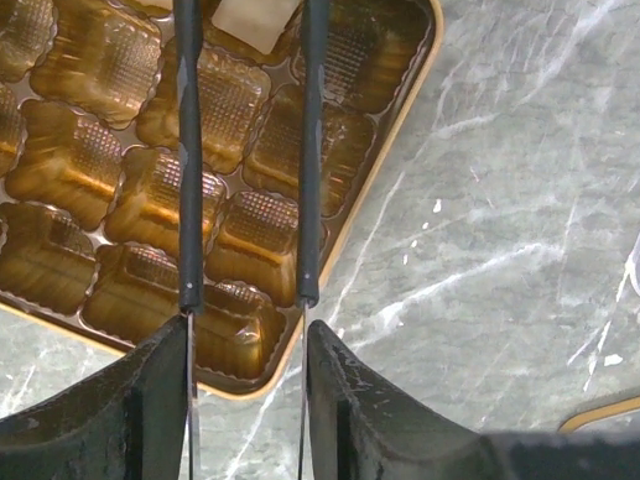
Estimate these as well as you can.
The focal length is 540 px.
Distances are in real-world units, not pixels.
Could you work out the distance between pixel <492, 100> and pixel <566, 278>?
Answer:
9.8 cm
For my depth test, please say which of pixel <551, 110> and pixel <568, 412> is the farther object.
Answer:
Pixel <568, 412>
Would you say pixel <315, 21> lies more than 10 cm from where the camera is? Write 1 for yes and 0 for no.
Answer:
1
What is the depth value of pixel <558, 265>?
Answer:
27.8 cm
Checking: how far is pixel <492, 100> from my camera right now?
Answer:
25.5 cm
Compute the depth of pixel <280, 46> in camera coordinates.
Answer:
22.3 cm
Determine the distance from pixel <558, 265> to pixel <568, 412>.
Answer:
8.6 cm
How far off is pixel <566, 278> from whoever took this picture?
Answer:
28.0 cm
